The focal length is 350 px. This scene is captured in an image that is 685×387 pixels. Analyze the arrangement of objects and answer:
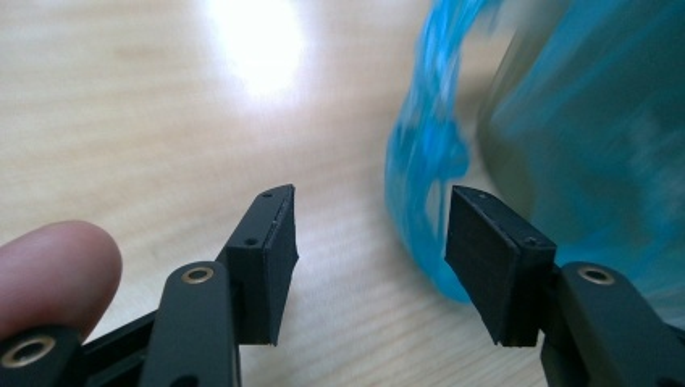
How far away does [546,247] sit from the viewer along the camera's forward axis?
75 millimetres

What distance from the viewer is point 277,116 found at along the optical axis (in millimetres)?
200

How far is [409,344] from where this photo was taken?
0.146 meters

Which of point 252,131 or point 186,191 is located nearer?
point 186,191

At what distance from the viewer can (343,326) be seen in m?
0.146

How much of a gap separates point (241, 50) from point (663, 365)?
23.9 cm

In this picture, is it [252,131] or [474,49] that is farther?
[474,49]

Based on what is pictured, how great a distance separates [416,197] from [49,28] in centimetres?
23.9

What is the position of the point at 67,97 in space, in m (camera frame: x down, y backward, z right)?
(-0.051, -0.184, -0.146)

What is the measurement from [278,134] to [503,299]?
0.146 meters

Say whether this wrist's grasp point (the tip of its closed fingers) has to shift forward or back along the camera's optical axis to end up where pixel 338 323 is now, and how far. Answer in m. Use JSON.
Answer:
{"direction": "forward", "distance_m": 0.033}

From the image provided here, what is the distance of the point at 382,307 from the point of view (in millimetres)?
153

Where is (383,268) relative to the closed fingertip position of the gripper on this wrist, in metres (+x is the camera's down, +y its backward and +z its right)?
(0.027, -0.050, 0.009)

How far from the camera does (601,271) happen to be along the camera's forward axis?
0.234 ft

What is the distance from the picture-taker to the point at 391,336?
147mm

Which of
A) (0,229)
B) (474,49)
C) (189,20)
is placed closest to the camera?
(0,229)

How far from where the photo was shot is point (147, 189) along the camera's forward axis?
0.163 meters

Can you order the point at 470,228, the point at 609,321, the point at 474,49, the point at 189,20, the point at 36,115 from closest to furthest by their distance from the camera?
1. the point at 609,321
2. the point at 470,228
3. the point at 36,115
4. the point at 189,20
5. the point at 474,49

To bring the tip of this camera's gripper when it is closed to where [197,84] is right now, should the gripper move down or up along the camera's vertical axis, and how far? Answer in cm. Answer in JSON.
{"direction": "up", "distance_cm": 7.1}

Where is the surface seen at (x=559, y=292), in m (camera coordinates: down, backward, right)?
(0.020, -0.071, 0.044)

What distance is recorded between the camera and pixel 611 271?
2.82 inches

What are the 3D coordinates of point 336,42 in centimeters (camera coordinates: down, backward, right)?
(-10.7, -24.7, -0.4)

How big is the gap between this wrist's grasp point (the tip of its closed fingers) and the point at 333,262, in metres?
0.054

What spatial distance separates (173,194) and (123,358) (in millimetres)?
110

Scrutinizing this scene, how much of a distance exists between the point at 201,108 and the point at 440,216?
0.463ft

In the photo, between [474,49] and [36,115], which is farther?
[474,49]

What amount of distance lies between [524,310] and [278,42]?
0.220 meters
